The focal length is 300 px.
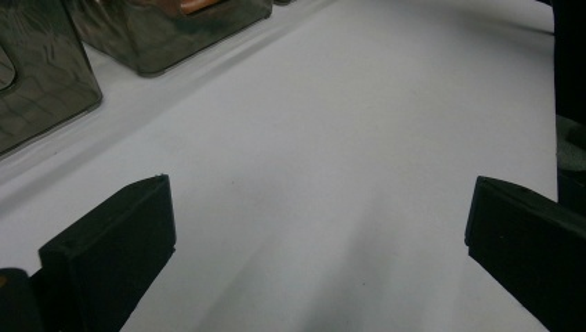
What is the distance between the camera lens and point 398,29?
31.2 centimetres

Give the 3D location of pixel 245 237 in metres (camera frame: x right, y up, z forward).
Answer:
(-0.021, -0.033, 0.138)

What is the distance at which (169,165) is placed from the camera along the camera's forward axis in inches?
6.23

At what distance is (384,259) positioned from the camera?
5.51 inches

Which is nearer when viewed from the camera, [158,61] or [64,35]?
[64,35]

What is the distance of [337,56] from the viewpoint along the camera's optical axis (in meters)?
0.258

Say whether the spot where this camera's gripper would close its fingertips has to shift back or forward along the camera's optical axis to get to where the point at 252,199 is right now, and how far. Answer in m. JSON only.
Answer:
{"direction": "forward", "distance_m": 0.039}

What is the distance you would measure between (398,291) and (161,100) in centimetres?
17.3

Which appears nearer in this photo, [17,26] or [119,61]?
[17,26]

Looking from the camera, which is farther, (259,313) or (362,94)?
(362,94)

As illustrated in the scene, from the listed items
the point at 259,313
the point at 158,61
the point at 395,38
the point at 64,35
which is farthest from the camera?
the point at 395,38

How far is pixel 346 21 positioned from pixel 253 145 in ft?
0.669

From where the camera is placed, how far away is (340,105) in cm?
21.3

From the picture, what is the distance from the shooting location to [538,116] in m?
0.240

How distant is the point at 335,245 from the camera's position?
14.1 cm

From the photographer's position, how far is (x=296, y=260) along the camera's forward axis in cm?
13.4

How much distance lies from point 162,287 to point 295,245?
5.8 cm

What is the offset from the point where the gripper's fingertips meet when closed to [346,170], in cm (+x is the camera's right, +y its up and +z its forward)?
(2.1, 0.3, 6.1)

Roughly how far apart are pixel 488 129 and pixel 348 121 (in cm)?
10.8

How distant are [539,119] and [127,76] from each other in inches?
12.28

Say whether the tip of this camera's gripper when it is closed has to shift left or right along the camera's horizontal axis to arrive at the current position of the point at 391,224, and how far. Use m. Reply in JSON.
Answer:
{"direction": "right", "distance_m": 0.041}

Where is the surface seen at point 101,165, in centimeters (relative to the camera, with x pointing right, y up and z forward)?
(-9.8, 0.0, 15.3)

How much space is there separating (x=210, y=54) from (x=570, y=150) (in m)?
1.549

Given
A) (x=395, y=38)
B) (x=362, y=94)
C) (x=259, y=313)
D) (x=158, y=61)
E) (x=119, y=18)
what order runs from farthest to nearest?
(x=395, y=38), (x=362, y=94), (x=158, y=61), (x=119, y=18), (x=259, y=313)

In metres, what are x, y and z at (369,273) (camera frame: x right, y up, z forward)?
(0.035, -0.049, 0.135)

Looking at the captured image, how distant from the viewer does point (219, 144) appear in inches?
6.81

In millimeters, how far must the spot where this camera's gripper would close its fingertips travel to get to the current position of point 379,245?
55
